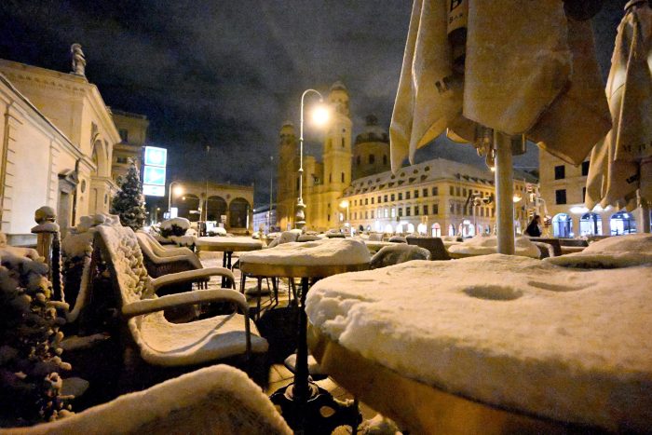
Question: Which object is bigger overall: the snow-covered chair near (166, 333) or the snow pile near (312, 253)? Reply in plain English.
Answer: The bigger one is the snow-covered chair.

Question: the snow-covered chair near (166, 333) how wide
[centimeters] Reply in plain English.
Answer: 59cm, roughly.

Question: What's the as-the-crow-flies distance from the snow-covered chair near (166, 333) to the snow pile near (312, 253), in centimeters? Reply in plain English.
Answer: Around 83cm.

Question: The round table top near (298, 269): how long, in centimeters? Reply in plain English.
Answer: Somewhere around 63cm.

